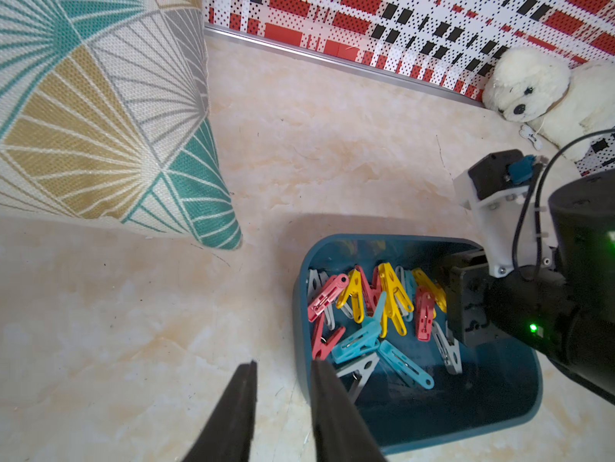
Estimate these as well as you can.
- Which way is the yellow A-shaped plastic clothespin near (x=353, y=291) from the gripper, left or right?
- right
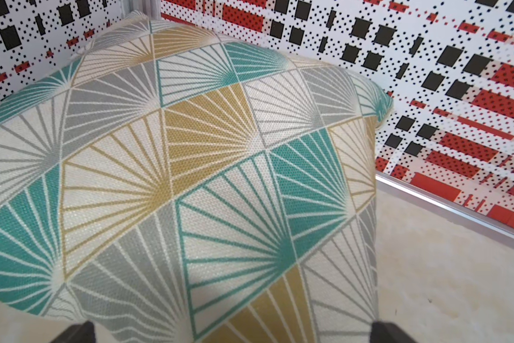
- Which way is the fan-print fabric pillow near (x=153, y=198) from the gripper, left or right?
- left
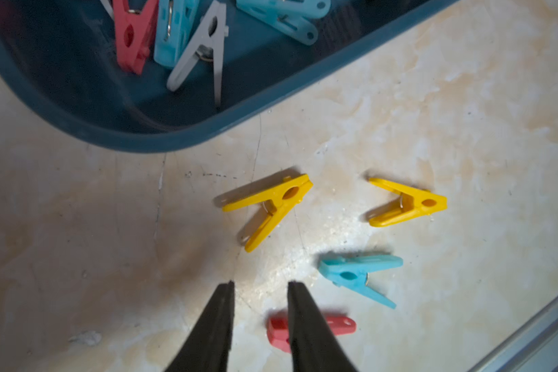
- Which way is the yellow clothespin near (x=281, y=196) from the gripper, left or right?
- right
